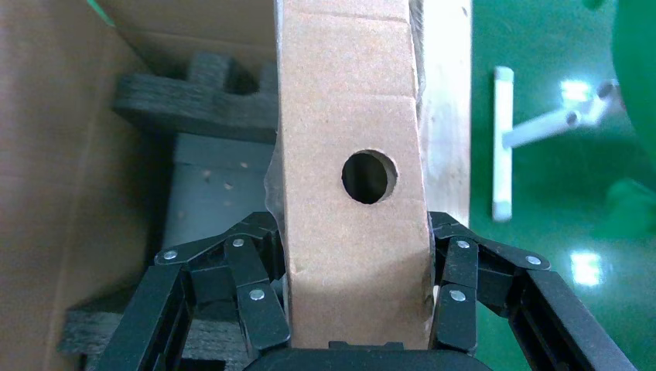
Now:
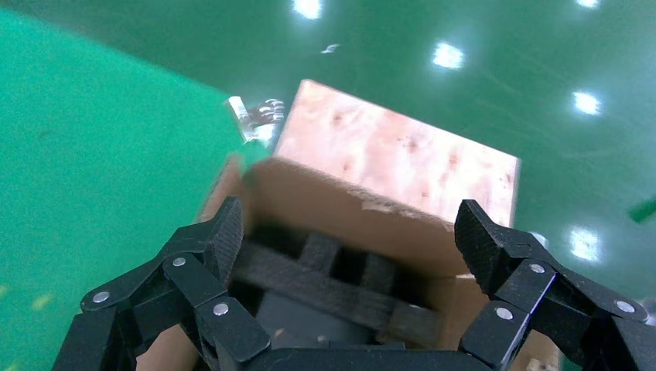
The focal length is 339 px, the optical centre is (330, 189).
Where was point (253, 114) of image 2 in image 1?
out of view
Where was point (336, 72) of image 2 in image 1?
out of view
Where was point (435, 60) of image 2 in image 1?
out of view
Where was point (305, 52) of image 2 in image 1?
out of view
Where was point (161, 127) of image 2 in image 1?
out of view
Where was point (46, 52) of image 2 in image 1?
out of view
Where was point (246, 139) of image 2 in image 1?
out of view
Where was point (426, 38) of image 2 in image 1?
out of view
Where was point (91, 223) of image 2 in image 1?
out of view
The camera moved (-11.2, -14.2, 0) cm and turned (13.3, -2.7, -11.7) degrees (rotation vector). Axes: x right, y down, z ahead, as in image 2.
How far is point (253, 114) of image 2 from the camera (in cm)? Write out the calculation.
In image 1: out of view, so can't triangulate
Estimated depth ~ 50.8 cm
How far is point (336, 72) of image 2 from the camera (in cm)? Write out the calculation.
In image 1: out of view, so can't triangulate
Estimated depth ~ 53.9 cm
